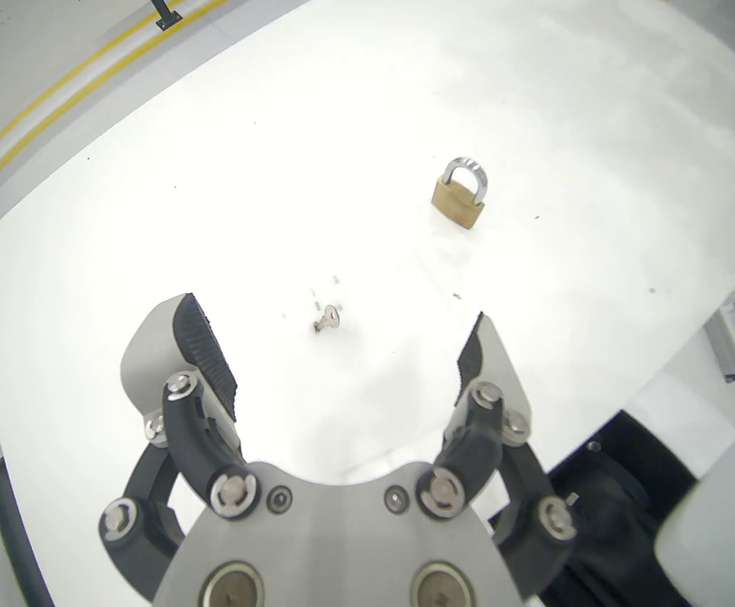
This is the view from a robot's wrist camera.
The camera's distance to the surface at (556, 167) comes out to 26.7 cm.
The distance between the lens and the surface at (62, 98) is 117.1 cm.
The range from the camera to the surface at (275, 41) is 34.3 cm.
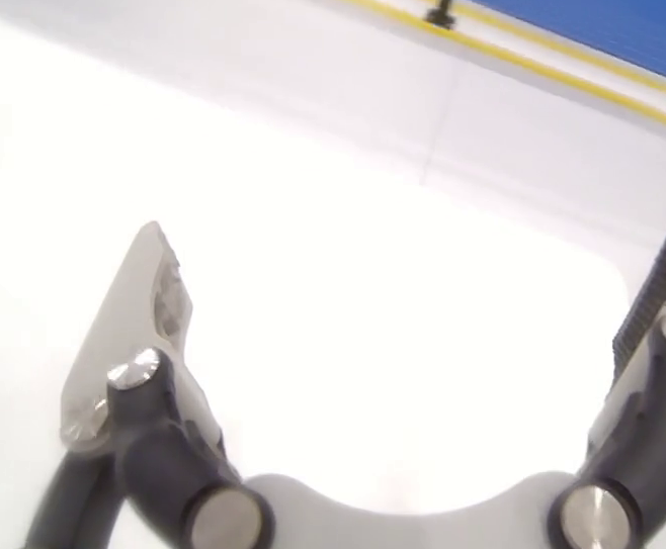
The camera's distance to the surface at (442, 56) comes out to 170.7 cm.
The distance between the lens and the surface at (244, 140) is 49.1 cm.
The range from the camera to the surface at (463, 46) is 176.1 cm.
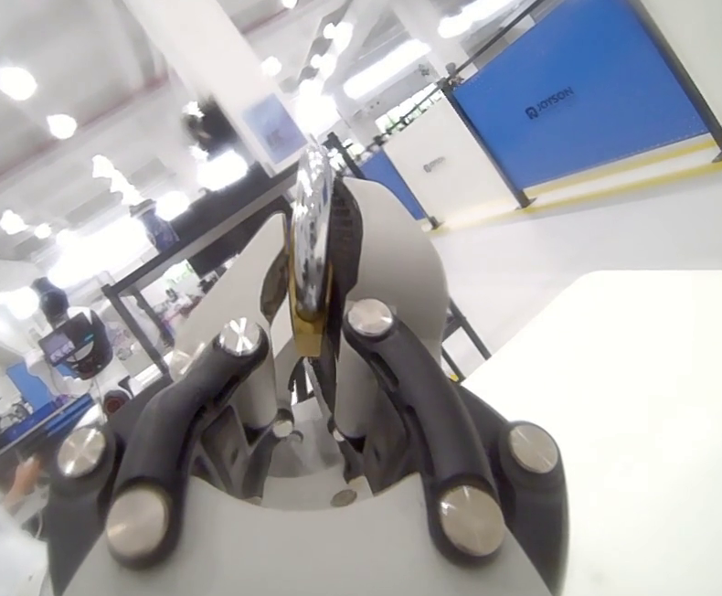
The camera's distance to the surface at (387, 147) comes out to 445.2 cm.
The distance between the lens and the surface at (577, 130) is 261.2 cm.
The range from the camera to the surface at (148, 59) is 344.5 cm.
